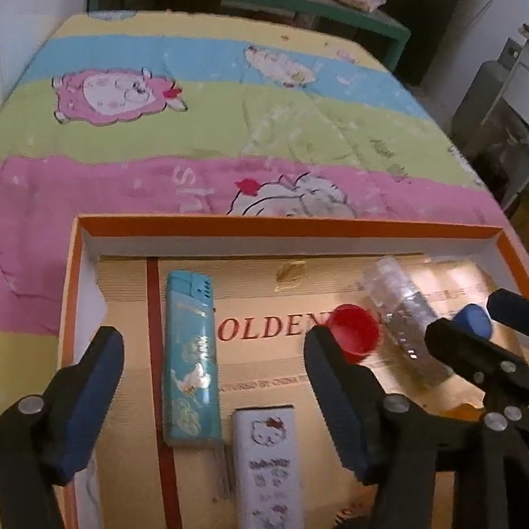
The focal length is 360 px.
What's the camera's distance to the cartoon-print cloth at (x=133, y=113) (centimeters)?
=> About 27.5 centimeters from the camera.
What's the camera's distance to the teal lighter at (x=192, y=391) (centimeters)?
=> About 13.4 centimeters from the camera.
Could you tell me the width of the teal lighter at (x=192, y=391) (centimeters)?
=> 2.2 centimeters
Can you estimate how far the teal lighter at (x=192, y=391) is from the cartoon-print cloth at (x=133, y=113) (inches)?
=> Close to 8.8 inches.
